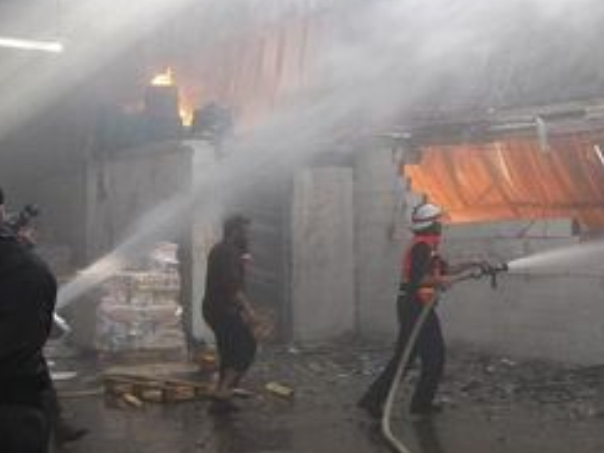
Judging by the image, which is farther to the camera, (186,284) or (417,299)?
(186,284)

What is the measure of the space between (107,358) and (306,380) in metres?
2.86

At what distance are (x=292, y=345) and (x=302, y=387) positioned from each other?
312 cm

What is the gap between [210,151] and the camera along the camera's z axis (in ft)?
45.6

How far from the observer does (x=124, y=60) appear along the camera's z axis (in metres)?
20.8

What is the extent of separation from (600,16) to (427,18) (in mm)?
3297

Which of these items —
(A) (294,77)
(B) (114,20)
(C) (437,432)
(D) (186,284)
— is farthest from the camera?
(B) (114,20)

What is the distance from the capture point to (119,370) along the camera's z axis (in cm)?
1055

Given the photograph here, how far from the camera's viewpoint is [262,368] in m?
11.9

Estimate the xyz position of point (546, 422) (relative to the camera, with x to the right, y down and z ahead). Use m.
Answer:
(2.06, 1.67, 8.68)

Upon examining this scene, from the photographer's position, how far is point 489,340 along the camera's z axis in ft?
40.7

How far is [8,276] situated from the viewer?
330 cm

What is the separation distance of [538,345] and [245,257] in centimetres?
434

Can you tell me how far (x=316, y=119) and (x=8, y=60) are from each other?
8.97 m

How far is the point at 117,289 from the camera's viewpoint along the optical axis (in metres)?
12.7

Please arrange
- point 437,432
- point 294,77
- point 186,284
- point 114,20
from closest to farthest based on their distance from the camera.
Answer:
point 437,432 < point 186,284 < point 294,77 < point 114,20

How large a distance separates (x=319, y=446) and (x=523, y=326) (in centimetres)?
507

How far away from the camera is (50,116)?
70.3 feet

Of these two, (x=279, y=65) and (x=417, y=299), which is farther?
(x=279, y=65)

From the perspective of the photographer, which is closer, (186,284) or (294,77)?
(186,284)

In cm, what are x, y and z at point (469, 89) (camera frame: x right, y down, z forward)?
(216, -178, 1334)

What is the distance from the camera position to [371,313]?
14076 mm

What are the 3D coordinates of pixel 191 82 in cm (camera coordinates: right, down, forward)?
(-216, -277, 1927)
